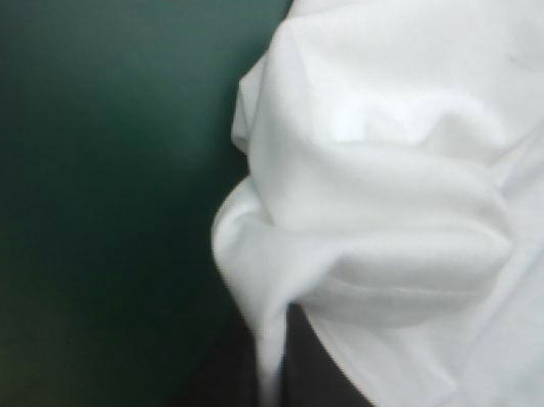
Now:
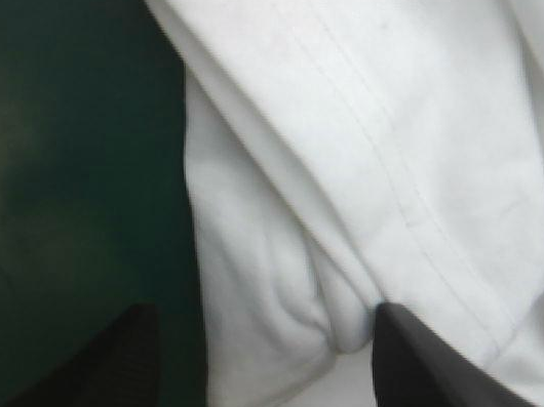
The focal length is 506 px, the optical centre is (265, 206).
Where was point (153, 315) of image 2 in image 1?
on the gripper
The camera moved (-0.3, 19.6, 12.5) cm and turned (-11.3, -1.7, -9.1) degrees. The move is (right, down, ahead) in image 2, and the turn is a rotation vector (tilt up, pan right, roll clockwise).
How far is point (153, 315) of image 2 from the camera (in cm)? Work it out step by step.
In image 1: it moves with the camera, so can't triangulate
Estimated depth ≈ 11.1 cm
